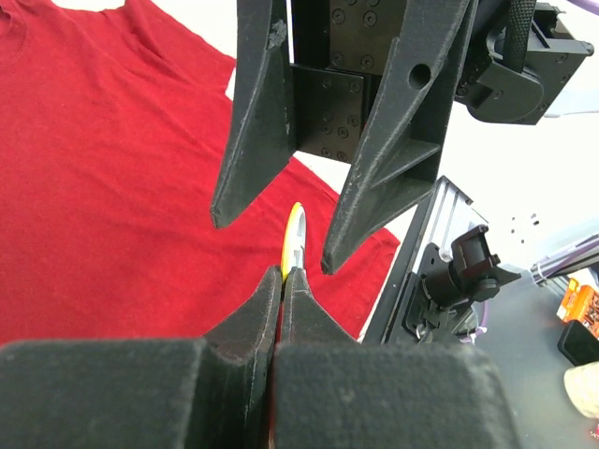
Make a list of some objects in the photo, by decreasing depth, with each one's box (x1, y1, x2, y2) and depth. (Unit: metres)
1. black plastic object: [558, 320, 599, 367]; 0.706 m
2. red t-shirt: [0, 0, 397, 342]; 0.458 m
3. black plastic object: [456, 0, 594, 124]; 0.222 m

